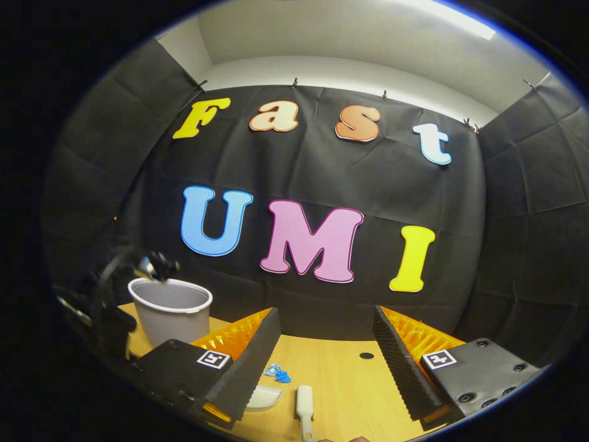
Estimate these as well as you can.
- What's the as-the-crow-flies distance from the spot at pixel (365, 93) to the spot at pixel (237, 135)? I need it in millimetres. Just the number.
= 705
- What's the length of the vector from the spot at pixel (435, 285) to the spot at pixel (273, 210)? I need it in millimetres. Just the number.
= 723
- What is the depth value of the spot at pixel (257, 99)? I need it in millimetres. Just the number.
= 839
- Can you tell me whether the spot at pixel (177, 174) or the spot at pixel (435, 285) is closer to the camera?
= spot at pixel (435, 285)
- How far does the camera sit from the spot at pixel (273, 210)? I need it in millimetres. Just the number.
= 715
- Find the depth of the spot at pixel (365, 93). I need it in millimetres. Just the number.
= 791
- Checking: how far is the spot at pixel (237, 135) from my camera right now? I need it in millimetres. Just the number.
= 797
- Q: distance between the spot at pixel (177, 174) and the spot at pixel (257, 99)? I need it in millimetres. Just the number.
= 585
